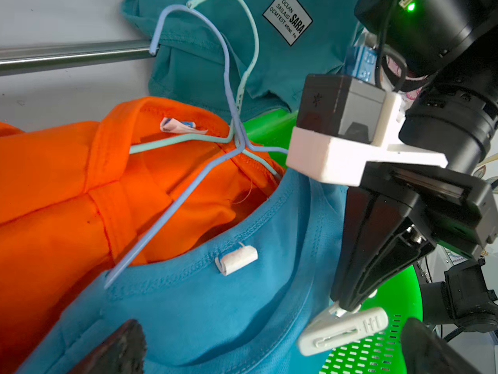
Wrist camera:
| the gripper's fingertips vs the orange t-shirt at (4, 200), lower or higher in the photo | Lower. |
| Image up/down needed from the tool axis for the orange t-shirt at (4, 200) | Up. |
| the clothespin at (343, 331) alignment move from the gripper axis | 1.7 inches right / 2.5 inches down. |
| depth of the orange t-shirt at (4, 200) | 3.5 inches. |
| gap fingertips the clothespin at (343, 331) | 3.6 inches. |
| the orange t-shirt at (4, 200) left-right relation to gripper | Left. |
